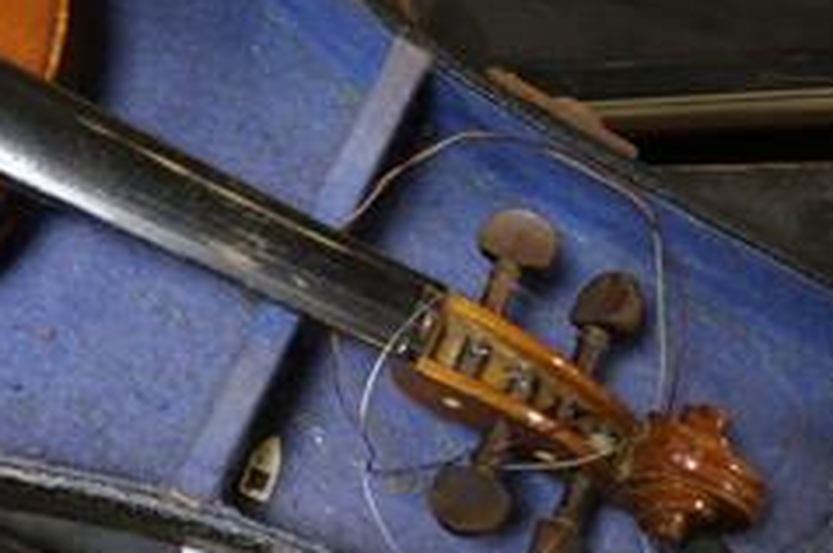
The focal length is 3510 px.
Operator: The point at (705, 1) and the violin pegbox: which is further from the camera? Tell me briefly.
Robot: The point at (705, 1) is further.
Operator: Estimate the camera's range to the point at (771, 99). Roughly is fine. Tell me briefly.
Robot: Roughly 49 in.
Operator: Depth of the point at (176, 341) from the viewer? Roughly is fine. Tell me briefly.
Robot: 47 in, roughly.
Operator: Depth estimate for the point at (719, 250), please. Roughly is fine. Tell me briefly.
Robot: About 45 in.
